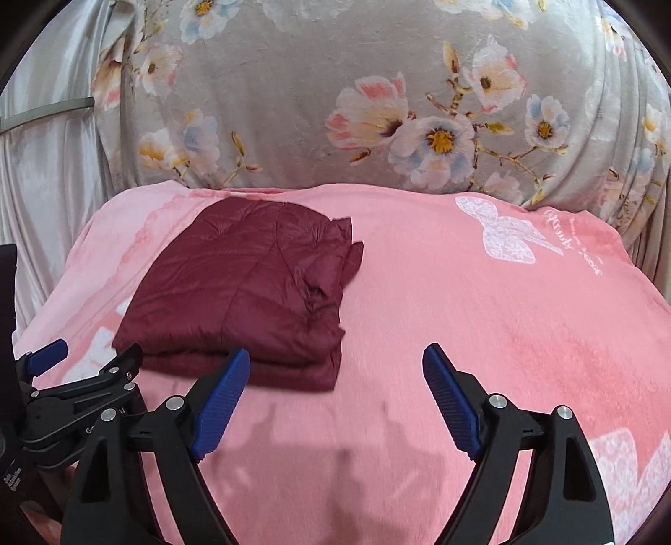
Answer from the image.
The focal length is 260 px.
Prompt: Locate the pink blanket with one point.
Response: x=482, y=319

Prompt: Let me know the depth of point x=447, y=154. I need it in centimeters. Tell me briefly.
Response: Close to 52.3cm.

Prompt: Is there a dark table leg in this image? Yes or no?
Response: no

